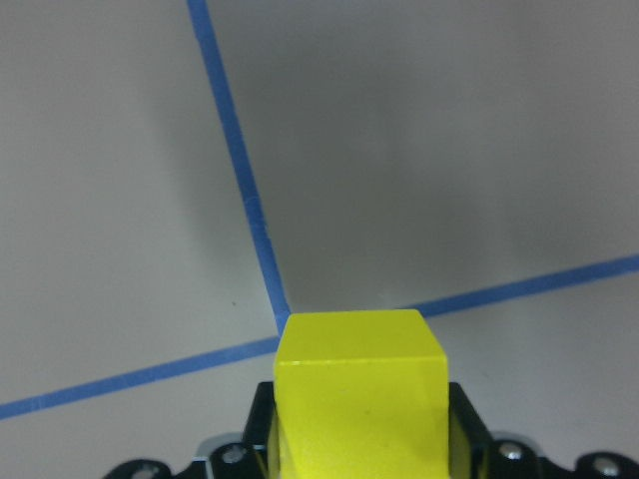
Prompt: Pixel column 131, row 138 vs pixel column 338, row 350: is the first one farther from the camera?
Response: Yes.

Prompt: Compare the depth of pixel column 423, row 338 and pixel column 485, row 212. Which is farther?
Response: Pixel column 485, row 212.

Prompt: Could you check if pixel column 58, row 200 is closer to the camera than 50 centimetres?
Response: Yes.

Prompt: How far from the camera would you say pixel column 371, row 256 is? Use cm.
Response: 27.1 centimetres.

